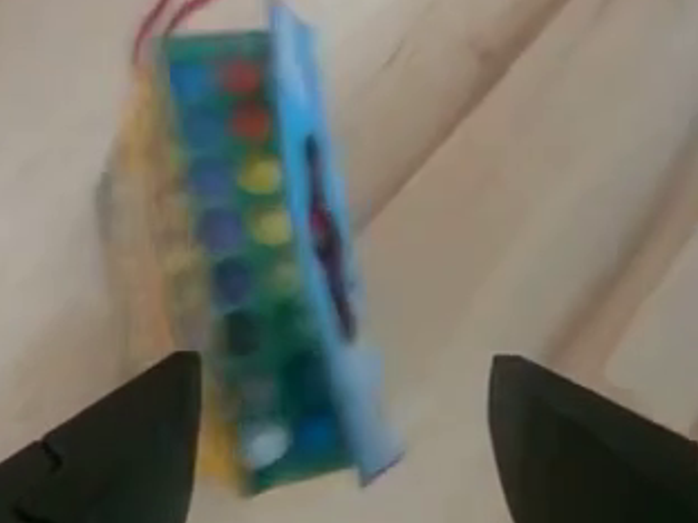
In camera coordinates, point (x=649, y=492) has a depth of 2.8 inches.
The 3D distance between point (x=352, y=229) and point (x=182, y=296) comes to 4.3 inches.
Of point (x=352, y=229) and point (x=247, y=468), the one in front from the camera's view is point (x=247, y=468).
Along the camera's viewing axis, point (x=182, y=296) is 4.7 inches out.
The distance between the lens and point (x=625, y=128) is 10.7 inches.
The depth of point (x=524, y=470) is 3.7 inches.
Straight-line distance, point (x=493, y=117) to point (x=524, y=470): 6.8 inches.
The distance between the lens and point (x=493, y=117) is 9.8 inches.
